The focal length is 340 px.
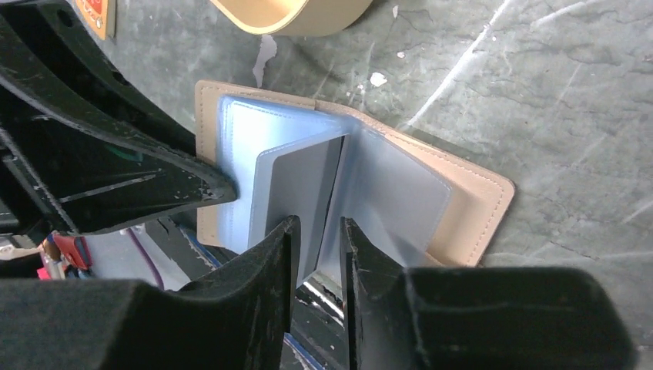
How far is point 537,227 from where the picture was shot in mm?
125

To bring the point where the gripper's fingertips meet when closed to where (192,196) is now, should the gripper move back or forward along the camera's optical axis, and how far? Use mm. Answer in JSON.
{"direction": "forward", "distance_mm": 26}

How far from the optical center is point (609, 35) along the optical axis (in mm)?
100

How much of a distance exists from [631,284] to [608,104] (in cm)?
6.1

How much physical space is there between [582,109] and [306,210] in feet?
0.39

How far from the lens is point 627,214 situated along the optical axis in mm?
107

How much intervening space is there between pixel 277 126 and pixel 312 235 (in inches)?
2.41

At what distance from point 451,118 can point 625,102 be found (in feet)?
0.18

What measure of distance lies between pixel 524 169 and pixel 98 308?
133 mm

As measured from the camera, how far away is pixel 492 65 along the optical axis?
122 millimetres

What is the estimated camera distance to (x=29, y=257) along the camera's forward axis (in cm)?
110.8

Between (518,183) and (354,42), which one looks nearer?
(518,183)

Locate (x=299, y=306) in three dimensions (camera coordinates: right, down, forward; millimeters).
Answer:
(-24, 89, 241)

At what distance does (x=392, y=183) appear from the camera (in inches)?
6.33

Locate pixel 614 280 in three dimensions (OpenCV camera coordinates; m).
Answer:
(0.097, 0.033, 0.114)

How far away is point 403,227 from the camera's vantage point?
0.16 meters

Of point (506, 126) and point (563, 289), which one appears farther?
point (506, 126)

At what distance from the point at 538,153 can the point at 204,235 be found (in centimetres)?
18.0

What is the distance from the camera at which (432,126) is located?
0.469 feet

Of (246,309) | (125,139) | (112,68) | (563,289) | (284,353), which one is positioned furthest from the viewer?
(284,353)

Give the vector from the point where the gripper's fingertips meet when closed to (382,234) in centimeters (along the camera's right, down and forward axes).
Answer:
(3.1, 0.8, 2.3)

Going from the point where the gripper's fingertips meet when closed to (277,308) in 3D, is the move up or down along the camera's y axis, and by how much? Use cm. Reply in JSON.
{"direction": "down", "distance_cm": 1.9}

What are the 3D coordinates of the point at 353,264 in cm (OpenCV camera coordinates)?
(0.6, 2.2, 9.0)

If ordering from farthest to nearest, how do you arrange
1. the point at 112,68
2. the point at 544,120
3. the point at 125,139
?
the point at 112,68
the point at 125,139
the point at 544,120

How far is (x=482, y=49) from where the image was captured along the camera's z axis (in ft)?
0.40

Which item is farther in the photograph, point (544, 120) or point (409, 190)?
point (409, 190)

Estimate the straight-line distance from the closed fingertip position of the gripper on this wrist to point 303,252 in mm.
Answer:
38
